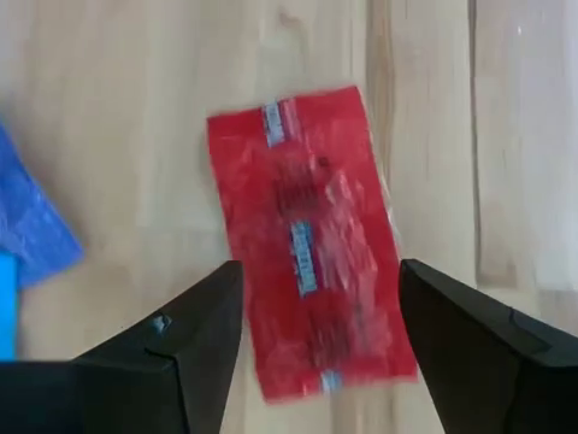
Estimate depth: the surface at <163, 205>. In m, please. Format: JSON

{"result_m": 0.149}

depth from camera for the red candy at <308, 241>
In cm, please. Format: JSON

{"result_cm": 14.5}

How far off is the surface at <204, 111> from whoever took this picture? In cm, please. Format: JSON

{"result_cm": 15.4}

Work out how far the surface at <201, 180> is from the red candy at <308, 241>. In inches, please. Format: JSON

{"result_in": 1.9}

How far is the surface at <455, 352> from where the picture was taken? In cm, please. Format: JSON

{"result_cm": 7.8}

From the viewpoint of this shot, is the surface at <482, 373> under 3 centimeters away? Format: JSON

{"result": false}

